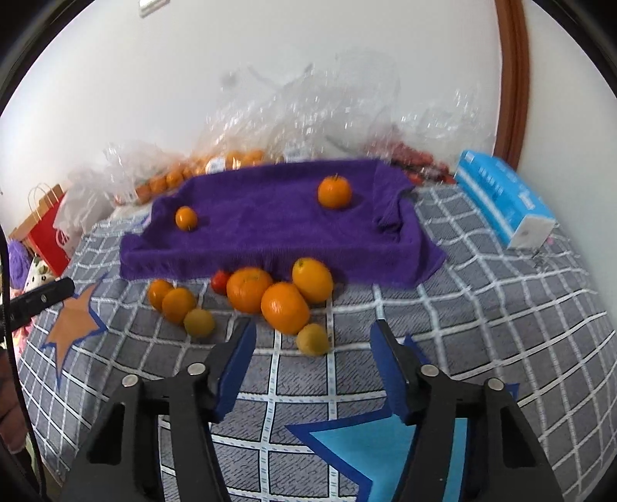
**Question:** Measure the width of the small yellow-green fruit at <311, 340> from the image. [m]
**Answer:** 0.023m

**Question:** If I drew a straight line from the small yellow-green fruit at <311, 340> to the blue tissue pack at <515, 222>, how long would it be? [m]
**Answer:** 0.254m

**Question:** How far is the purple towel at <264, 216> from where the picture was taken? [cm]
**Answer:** 30.1cm

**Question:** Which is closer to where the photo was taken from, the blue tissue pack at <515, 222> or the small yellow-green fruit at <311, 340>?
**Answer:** the small yellow-green fruit

